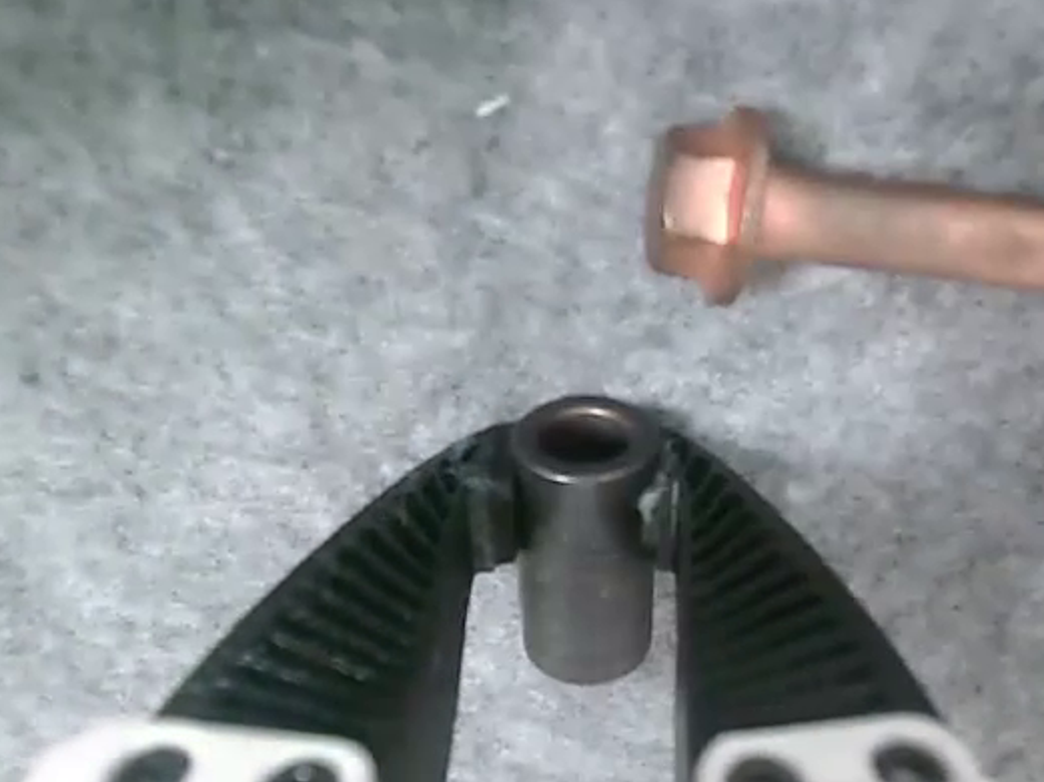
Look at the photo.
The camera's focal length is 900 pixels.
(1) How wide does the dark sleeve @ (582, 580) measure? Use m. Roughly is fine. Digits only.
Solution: 0.02
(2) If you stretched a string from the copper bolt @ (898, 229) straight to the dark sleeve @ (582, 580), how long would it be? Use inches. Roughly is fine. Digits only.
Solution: 2
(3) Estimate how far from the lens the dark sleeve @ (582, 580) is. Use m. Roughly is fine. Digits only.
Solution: 0.11
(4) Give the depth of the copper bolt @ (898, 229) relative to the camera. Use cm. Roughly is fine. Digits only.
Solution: 9
